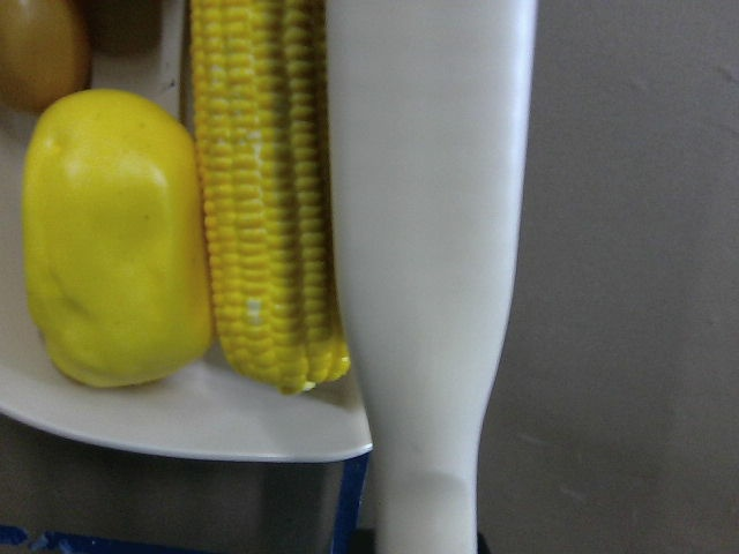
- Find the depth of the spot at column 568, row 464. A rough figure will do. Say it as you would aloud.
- two hundred twenty-nine millimetres
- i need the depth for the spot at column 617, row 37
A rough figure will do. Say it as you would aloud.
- one hundred eighty-eight millimetres
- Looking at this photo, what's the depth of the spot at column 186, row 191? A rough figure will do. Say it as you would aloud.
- one hundred fifty-three millimetres
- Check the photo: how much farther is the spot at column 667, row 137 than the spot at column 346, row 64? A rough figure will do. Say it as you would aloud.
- eighty-eight millimetres
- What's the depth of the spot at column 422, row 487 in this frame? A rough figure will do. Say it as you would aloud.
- one hundred twenty millimetres
